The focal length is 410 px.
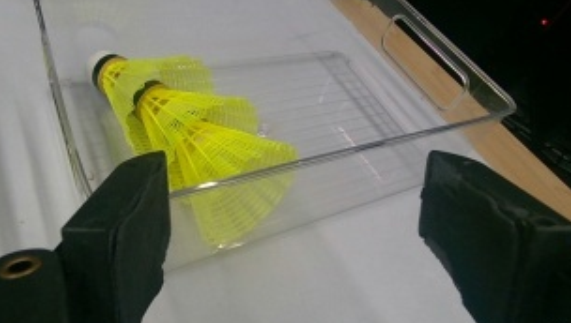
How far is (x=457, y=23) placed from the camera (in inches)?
52.85

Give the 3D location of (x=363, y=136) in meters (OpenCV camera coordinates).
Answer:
(0.060, -0.020, 0.323)

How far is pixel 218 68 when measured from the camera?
1.058 ft

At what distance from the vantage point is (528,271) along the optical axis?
2.75 inches

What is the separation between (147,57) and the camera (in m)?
0.305

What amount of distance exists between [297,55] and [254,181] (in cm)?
22.3

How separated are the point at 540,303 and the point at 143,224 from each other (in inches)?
2.76

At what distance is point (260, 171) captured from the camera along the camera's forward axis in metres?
0.167

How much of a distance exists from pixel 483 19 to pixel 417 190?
1.223 metres

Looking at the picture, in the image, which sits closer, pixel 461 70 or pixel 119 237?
pixel 119 237

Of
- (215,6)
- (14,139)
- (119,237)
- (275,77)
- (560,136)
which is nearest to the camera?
(119,237)

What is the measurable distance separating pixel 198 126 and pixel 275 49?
18.2 centimetres

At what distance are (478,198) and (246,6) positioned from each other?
0.358 meters

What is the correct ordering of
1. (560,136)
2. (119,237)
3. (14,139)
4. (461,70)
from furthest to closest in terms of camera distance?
(560,136) > (461,70) > (14,139) > (119,237)

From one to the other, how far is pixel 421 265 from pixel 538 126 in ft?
4.924

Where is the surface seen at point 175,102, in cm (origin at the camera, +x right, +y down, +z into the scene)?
(-5.9, -3.2, 21.5)

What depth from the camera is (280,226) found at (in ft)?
0.812

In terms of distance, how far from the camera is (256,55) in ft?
1.145

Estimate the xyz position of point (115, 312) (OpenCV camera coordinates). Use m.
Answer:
(-0.028, 0.025, 0.065)

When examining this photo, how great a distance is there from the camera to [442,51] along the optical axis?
0.303 m

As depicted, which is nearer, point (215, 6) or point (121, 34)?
point (121, 34)

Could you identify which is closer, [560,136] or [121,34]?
[121,34]

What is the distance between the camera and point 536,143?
1496 mm
